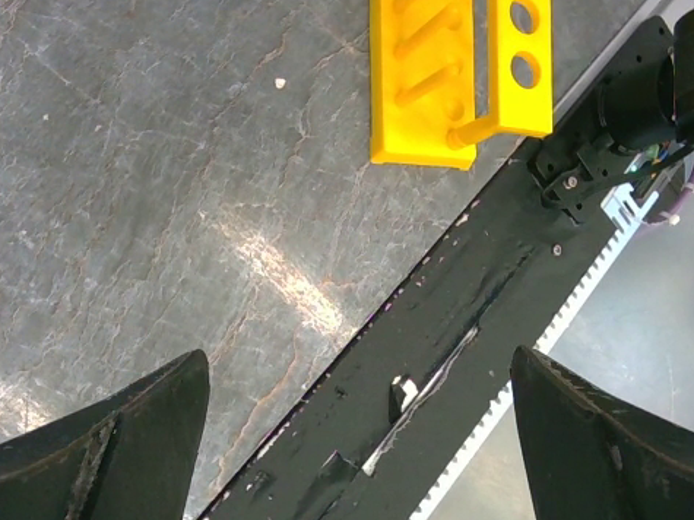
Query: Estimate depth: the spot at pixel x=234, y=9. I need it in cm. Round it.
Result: It's 36 cm away.
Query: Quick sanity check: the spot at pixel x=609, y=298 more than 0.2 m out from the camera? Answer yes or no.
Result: yes
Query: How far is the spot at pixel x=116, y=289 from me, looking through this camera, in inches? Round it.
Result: The camera is 13 in from the spot at pixel x=116, y=289.
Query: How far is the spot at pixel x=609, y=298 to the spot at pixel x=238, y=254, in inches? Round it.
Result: approx 12 in
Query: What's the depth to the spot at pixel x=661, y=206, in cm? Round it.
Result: Roughly 50 cm from the viewpoint.
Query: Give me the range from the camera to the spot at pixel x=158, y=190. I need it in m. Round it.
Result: Depth: 0.34 m.
